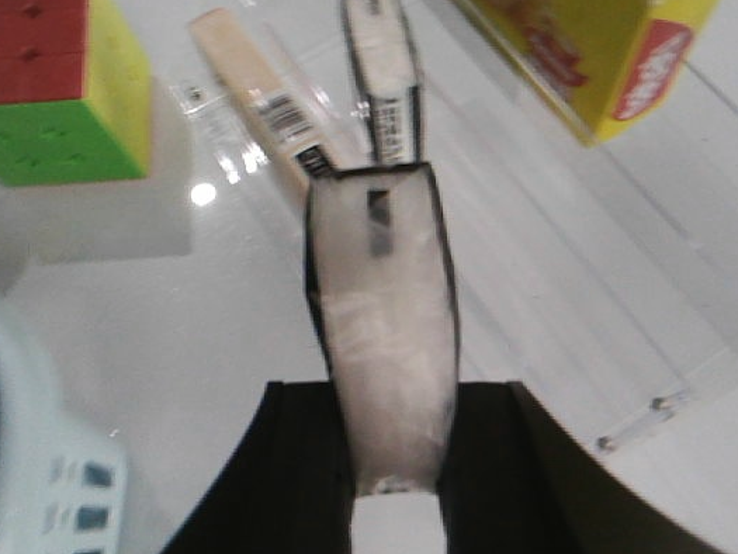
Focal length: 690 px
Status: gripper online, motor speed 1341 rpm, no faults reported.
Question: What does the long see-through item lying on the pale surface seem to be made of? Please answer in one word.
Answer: Plastic

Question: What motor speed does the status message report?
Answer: The reported motor speed is 1341 rpm.

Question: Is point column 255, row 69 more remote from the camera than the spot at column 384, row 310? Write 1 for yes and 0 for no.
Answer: 1

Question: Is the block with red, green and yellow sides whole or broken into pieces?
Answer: The part of it in view looks whole.

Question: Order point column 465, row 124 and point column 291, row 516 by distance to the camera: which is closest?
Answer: point column 291, row 516

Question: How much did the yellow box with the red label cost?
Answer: I can't tell what it cost from this photo.

